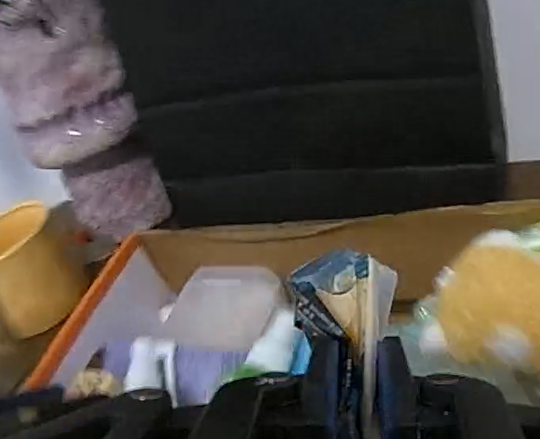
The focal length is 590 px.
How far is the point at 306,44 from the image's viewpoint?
1.149 feet

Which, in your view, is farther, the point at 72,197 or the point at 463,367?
the point at 72,197

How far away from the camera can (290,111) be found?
1.254ft

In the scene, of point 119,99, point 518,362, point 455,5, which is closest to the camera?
point 518,362

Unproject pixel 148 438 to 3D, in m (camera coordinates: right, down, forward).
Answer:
(-0.018, 0.032, 0.081)

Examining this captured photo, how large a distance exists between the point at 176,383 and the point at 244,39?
21.1cm

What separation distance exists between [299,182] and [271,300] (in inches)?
3.92

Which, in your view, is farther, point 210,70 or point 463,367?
point 210,70

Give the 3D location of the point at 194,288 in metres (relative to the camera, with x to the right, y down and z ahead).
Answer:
(-0.048, 0.043, 0.368)

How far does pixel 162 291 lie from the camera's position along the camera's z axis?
1.312 ft

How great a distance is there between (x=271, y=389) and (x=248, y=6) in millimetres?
298

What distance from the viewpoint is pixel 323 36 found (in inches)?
13.47

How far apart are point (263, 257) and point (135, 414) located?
27.6 cm

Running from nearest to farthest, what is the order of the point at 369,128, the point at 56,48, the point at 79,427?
the point at 79,427, the point at 369,128, the point at 56,48

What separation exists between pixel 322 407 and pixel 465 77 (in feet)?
0.888

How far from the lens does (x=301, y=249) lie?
1.150 feet

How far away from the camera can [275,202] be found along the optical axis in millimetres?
430

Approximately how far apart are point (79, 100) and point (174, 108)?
93 mm

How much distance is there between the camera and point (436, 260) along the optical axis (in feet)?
1.058

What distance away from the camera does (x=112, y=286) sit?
1.179 feet

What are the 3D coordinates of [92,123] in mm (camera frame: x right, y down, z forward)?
(-144, -76, 461)

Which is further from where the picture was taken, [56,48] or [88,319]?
[56,48]

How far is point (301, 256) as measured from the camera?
35.2 cm
